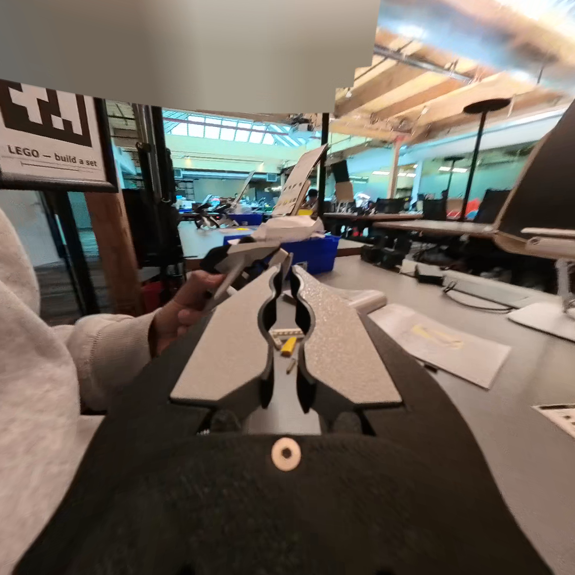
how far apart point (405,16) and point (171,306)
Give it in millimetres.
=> About 3532 millimetres, straight-line.
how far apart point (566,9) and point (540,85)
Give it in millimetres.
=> About 1225 millimetres, straight-line.
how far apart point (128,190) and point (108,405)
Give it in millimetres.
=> About 2212 millimetres, straight-line.
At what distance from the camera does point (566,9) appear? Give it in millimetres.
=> About 2258 millimetres from the camera.
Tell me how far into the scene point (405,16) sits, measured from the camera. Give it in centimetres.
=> It's about 229.5 centimetres away.
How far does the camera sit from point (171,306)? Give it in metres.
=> Estimated at 0.256 metres.
